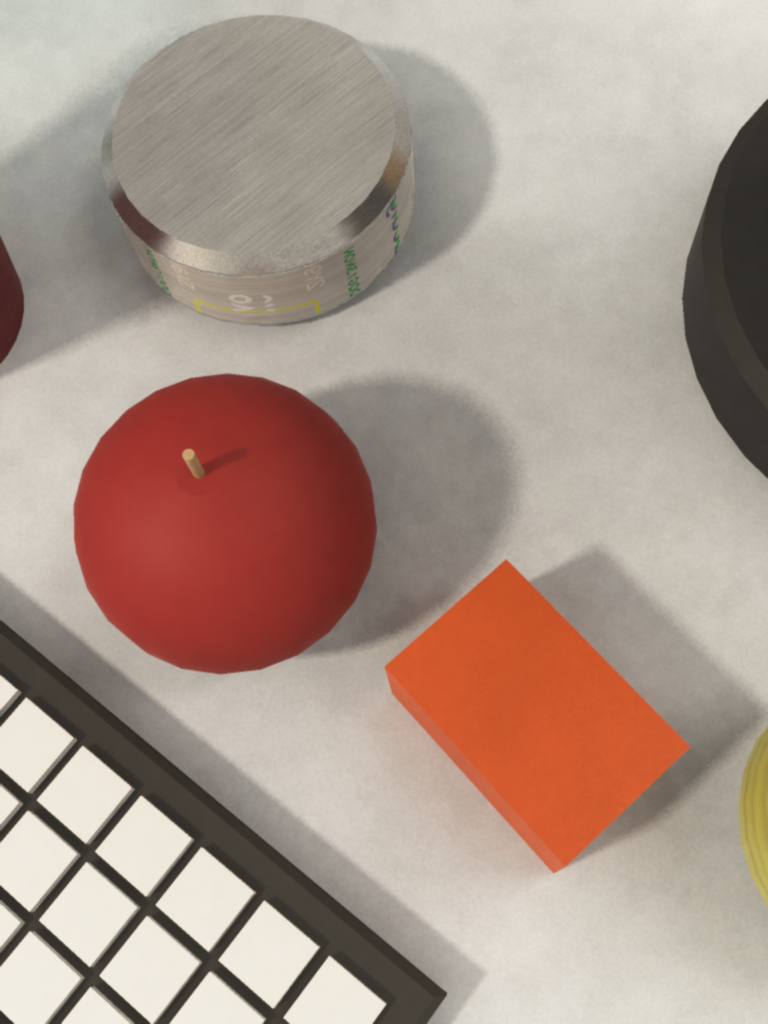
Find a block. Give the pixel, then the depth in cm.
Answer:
(533, 715), 25.8 cm

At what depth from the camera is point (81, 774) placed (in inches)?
10.81

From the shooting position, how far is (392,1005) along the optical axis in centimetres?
25.6

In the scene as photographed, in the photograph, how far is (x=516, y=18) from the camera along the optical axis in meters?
0.363

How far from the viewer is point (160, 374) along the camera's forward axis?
328 mm

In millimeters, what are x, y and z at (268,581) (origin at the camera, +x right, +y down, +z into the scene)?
(-25, 15, 247)

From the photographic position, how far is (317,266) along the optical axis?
1.000ft

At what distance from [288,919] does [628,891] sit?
0.264 ft

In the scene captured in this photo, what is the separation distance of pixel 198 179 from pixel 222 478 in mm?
104

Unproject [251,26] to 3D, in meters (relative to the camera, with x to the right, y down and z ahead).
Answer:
(-0.037, -0.136, 0.324)

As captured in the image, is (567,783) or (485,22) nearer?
(567,783)

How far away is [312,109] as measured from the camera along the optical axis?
0.313 meters

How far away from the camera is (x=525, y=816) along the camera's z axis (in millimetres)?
251

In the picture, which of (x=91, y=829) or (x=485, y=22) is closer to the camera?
(x=91, y=829)

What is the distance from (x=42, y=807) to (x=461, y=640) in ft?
0.353

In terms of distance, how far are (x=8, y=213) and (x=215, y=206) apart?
8.3 cm

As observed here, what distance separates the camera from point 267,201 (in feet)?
0.998
